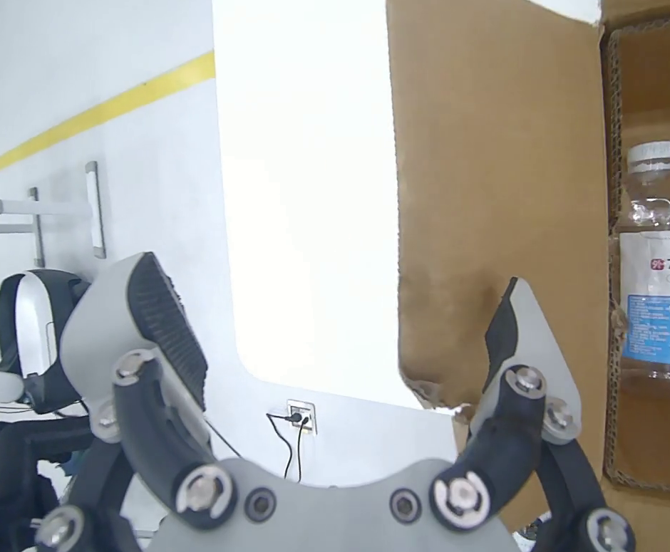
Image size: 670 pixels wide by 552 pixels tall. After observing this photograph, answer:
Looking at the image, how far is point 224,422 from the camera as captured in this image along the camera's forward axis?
1418mm

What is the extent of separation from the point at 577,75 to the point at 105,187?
195.3 cm

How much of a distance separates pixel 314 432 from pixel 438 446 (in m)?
0.434

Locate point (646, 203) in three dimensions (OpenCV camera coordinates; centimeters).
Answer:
(22.9, -5.3, 23.5)

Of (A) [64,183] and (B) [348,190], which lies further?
(A) [64,183]

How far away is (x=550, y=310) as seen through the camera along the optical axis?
148mm

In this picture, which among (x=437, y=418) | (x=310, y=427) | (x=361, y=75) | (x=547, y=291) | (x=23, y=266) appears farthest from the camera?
(x=23, y=266)

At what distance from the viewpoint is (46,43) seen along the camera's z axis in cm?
174.8

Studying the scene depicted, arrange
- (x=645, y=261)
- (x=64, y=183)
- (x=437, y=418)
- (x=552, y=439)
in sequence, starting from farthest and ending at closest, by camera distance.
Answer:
1. (x=64, y=183)
2. (x=437, y=418)
3. (x=645, y=261)
4. (x=552, y=439)

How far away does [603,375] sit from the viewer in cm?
16.6

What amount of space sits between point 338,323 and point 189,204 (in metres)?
1.169

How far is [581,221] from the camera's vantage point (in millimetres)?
151

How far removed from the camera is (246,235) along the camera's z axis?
0.472 m

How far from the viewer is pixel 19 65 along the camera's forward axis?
6.296ft

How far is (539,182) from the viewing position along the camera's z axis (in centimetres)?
13.9

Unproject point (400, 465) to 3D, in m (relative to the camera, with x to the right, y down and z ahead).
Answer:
(0.207, 0.595, 1.070)

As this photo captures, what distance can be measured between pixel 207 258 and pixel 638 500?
137.3 centimetres

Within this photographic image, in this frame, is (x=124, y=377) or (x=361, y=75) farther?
(x=361, y=75)

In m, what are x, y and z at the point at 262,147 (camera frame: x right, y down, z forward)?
(-0.095, -0.170, 0.442)

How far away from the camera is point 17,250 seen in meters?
2.123

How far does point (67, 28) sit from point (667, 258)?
253.1 cm

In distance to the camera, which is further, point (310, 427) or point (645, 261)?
point (310, 427)

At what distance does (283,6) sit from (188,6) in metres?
1.226
